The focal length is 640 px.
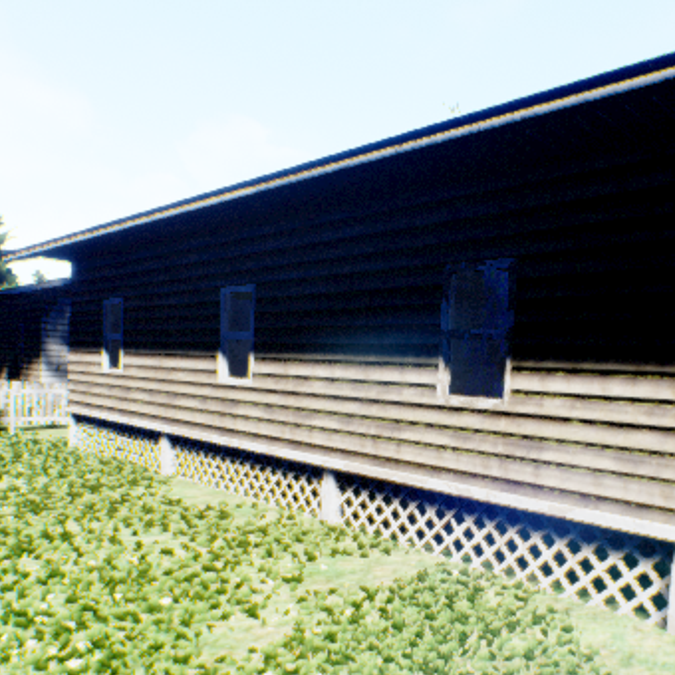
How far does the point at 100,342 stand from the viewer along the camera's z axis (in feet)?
50.4

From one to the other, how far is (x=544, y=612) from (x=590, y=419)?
1.86 metres

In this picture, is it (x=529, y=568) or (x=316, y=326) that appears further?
(x=316, y=326)

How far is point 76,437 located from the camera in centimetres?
1661

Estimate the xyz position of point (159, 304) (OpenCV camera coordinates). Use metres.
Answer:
(-3.25, -0.52, 13.14)

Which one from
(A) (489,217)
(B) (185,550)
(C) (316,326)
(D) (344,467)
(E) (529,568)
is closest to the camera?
(E) (529,568)

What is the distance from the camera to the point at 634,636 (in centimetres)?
485

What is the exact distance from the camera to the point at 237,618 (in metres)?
5.42

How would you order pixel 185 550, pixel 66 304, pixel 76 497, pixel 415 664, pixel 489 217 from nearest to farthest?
pixel 415 664 < pixel 489 217 < pixel 185 550 < pixel 76 497 < pixel 66 304

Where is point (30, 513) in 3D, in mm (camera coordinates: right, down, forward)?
(-4125, 2481, 9353)

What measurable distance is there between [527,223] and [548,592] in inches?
151

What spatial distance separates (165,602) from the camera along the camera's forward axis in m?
5.69

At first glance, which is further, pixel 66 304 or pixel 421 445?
pixel 66 304

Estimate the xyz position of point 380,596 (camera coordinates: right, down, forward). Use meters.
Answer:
(0.42, 2.51, 5.90)

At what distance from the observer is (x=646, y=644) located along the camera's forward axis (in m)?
4.69

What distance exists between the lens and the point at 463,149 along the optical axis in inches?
253

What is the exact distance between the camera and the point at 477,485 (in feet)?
22.1

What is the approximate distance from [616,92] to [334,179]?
3.45 meters

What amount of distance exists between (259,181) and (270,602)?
15.9ft

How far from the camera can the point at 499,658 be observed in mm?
4527

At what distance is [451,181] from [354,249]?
176 centimetres

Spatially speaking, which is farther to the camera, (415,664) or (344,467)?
(344,467)

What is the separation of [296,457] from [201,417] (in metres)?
3.03
